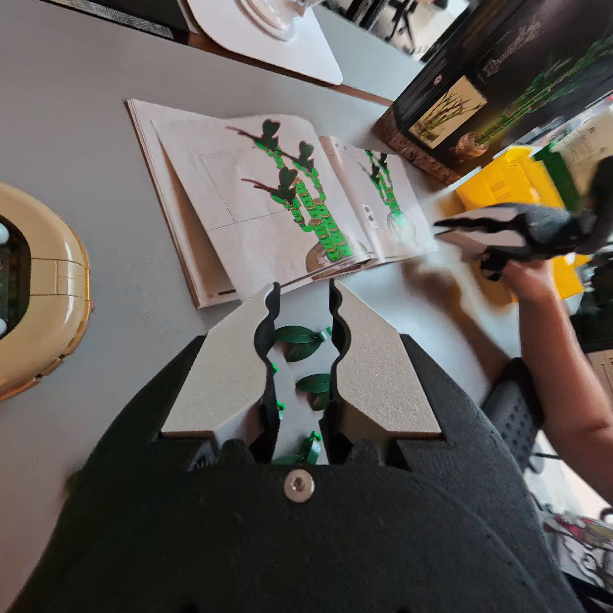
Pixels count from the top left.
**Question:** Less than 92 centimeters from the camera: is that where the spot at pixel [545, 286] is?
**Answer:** yep

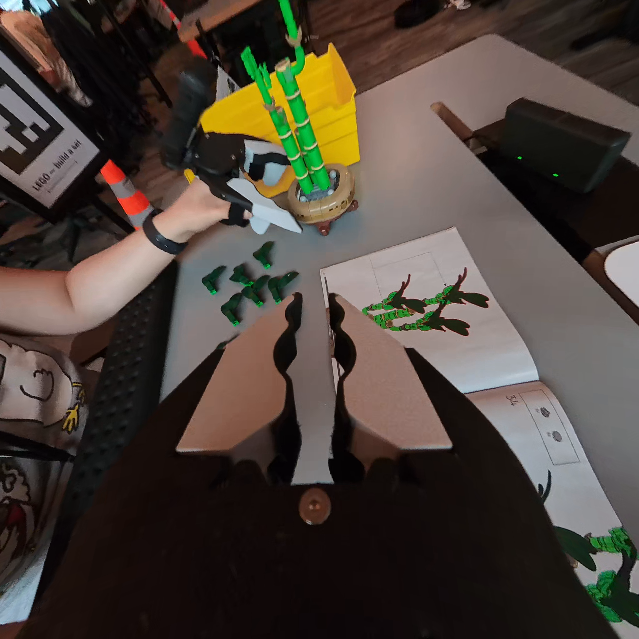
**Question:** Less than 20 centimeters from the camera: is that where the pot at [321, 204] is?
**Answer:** nope

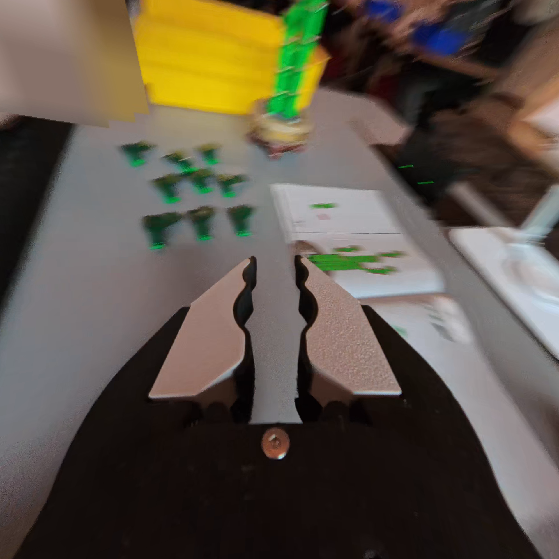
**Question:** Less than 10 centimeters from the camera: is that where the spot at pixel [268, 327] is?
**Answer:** nope

